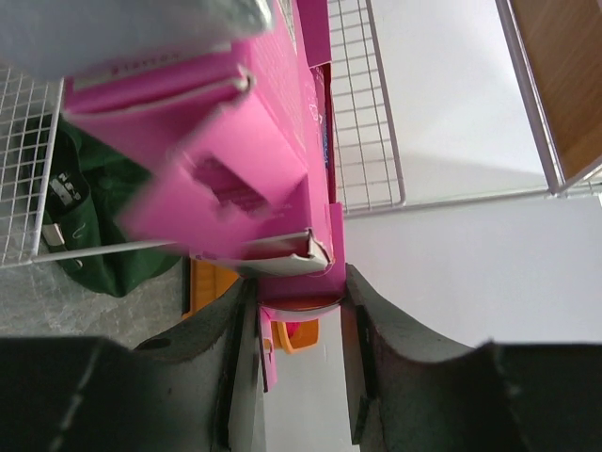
* **camera-to-point column 166, row 370 distance (m):** 0.047
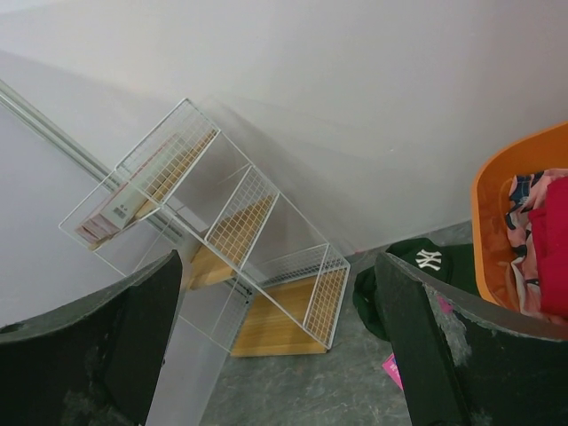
* **camera-to-point column 82, row 124 distance (m):** 0.772
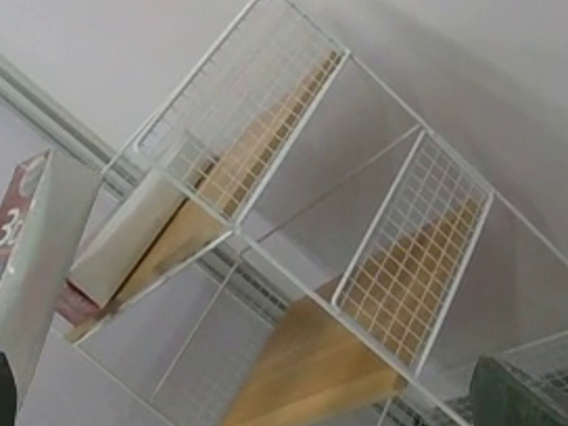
* **camera-to-point column 368, row 209 distance (m):** 0.797
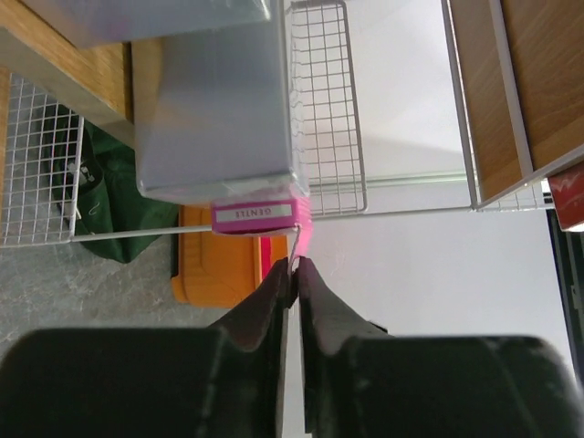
* **camera-to-point column 244, row 277 distance (m):** 0.606
